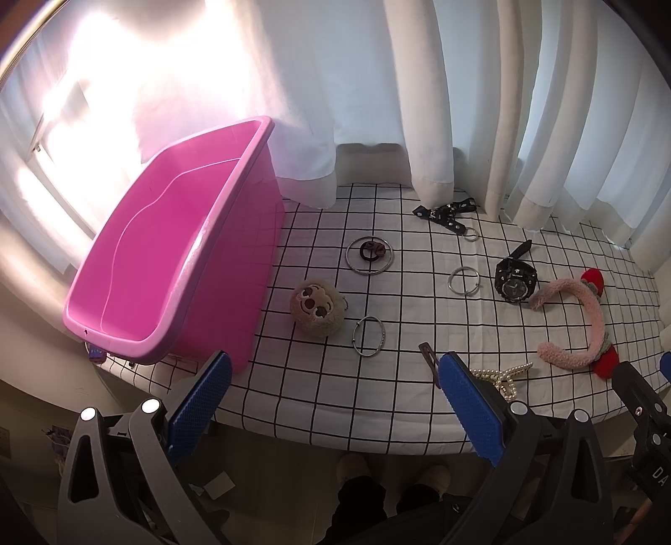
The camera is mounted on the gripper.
Give me the depth of point (545, 272). (in centimeters)
approximately 32.8 centimetres
Distance of point (311, 183) relative to point (349, 363)? (in centimeters)
approximately 28.9 centimetres
distance camera point (349, 363)
(in centimeters)
approximately 31.1 centimetres
Q: distance between point (374, 70) and point (439, 176)? (in centimeters)
approximately 19.7 centimetres
what is distance of point (439, 176) to the camera
(in centimeters)
approximately 34.6 centimetres
Estimate the distance from the camera to point (425, 303). (in centimeters)
approximately 33.6 centimetres
Where along the depth axis is point (311, 183), counting from the camera? (in centimeters)
approximately 40.9 centimetres
